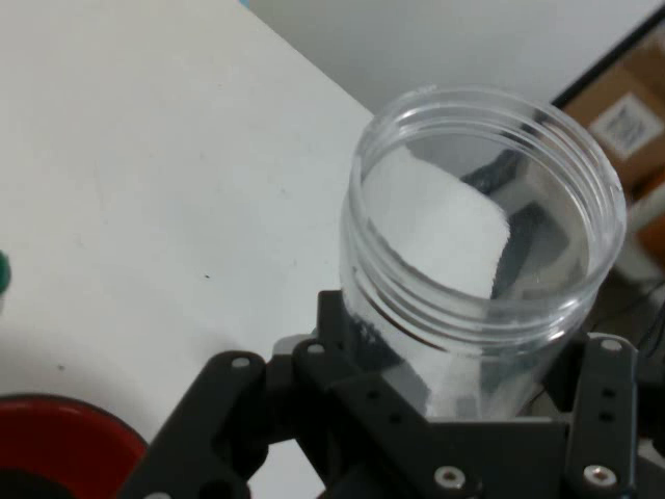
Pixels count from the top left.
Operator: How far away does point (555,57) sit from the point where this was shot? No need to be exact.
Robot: 89 centimeters
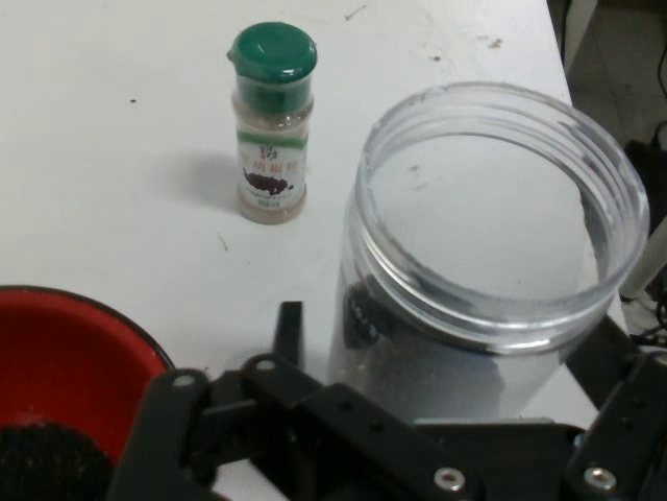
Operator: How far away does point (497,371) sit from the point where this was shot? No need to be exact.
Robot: 14 centimeters
